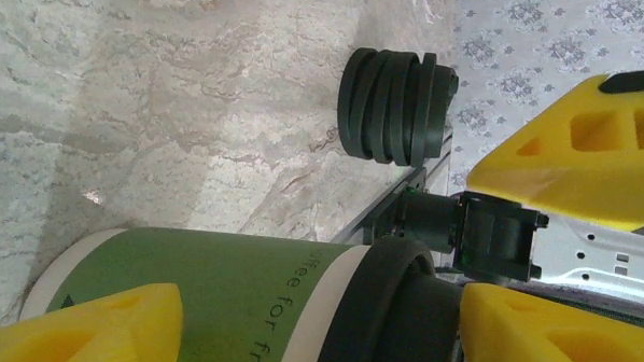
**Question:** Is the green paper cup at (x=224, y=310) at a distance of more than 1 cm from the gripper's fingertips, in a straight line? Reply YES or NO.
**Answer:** YES

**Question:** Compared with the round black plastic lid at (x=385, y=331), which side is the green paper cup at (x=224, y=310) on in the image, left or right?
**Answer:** left

